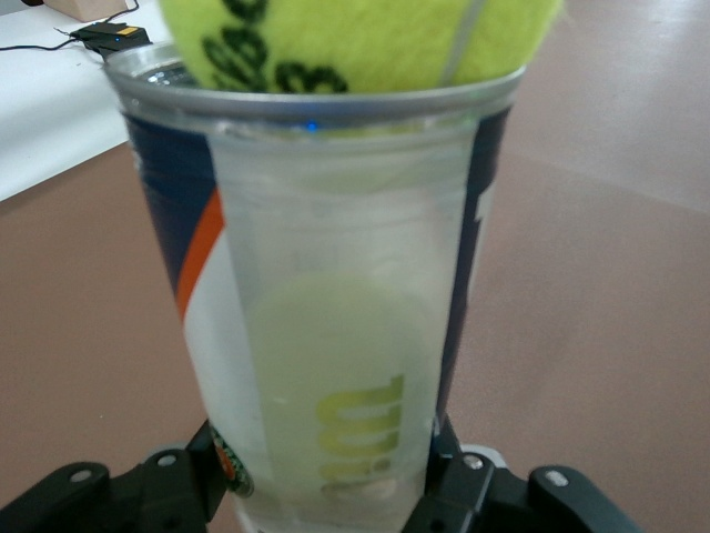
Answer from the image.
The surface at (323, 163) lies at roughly 71 mm from the camera.
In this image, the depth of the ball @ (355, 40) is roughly 67 mm.
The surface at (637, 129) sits 460 mm from the camera.
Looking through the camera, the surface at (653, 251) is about 330 mm away.
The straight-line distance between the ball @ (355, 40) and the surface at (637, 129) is 509 mm.
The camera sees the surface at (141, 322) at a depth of 298 mm.
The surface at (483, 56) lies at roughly 73 mm from the camera.
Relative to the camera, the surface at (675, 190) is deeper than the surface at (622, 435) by 151 mm.
